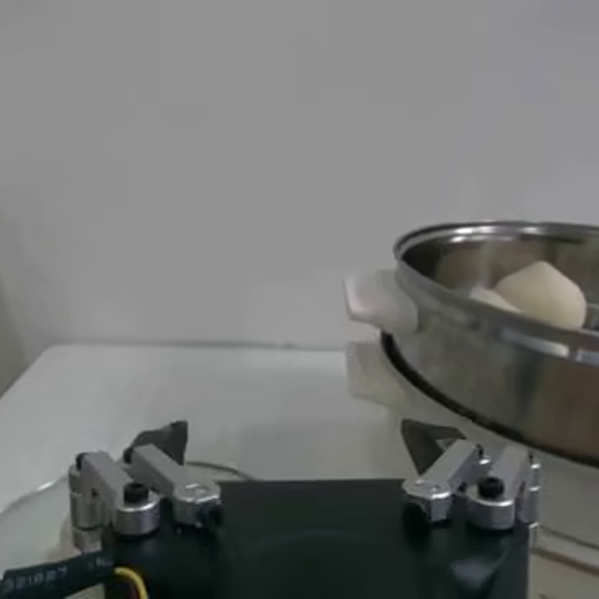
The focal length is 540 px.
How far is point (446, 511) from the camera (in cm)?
15.4
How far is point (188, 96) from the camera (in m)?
0.63
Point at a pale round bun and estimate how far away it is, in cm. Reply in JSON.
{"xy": [541, 292], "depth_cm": 43.3}
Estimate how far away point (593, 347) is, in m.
0.26
